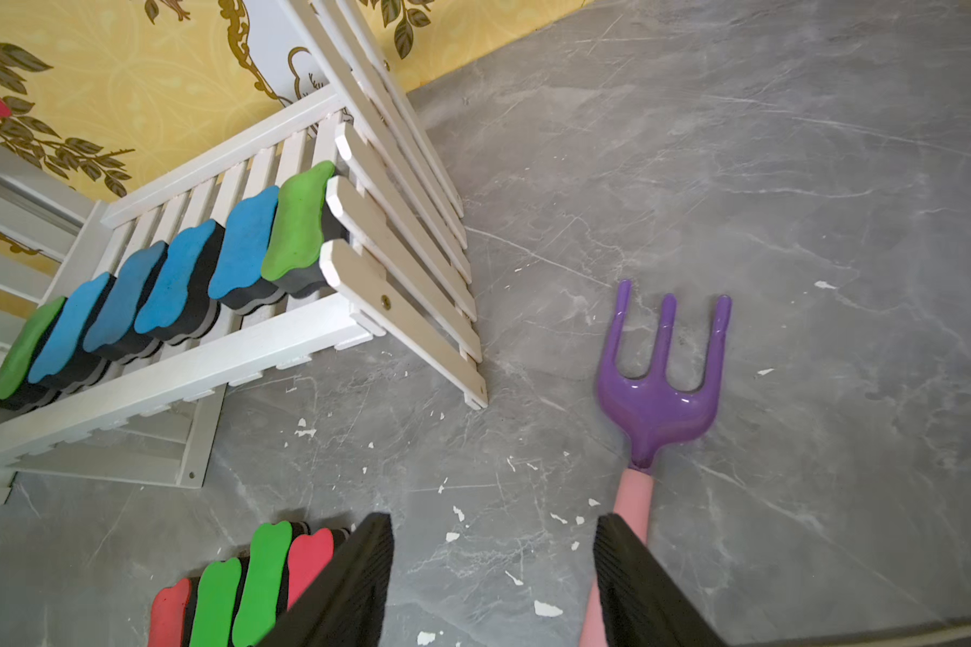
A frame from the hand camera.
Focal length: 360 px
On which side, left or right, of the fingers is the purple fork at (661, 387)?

right

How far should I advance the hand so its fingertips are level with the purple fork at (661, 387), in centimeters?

13.1 cm

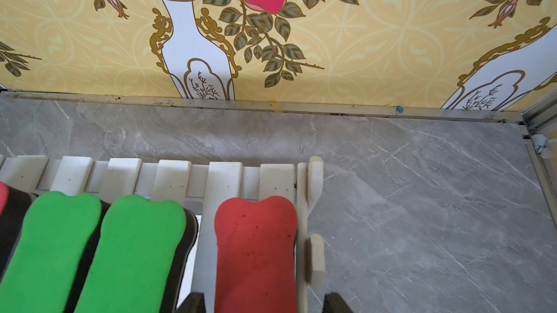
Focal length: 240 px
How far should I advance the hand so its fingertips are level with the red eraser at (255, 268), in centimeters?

0.6 cm

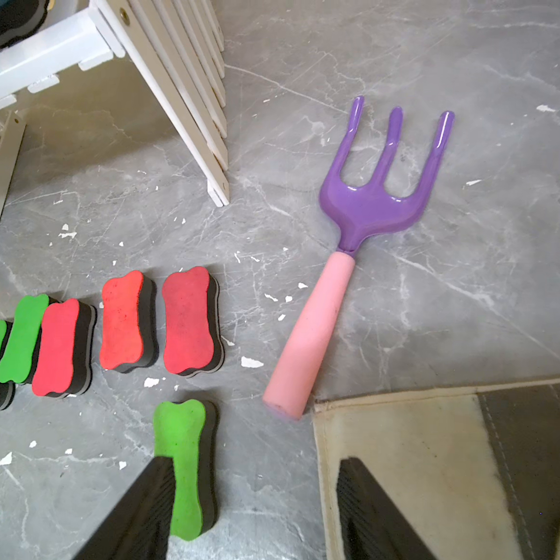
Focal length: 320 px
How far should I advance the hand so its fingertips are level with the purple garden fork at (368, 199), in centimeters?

16.8 cm

